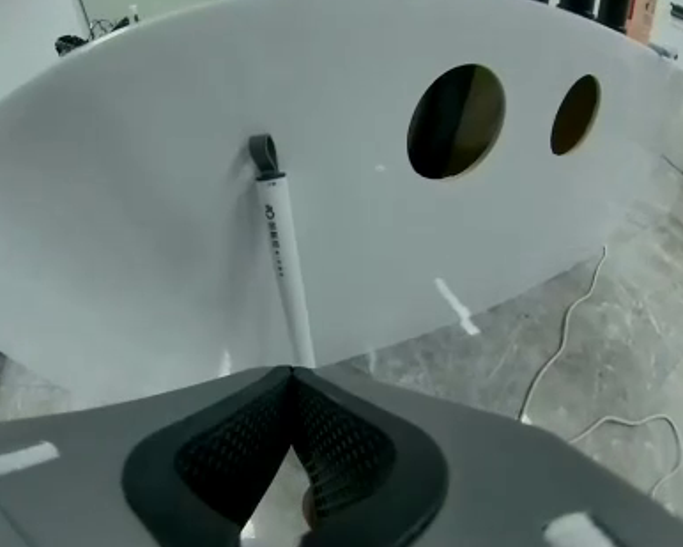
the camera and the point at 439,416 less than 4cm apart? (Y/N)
N
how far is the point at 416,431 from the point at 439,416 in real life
about 1.3cm
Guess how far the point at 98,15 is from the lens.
about 114.4cm
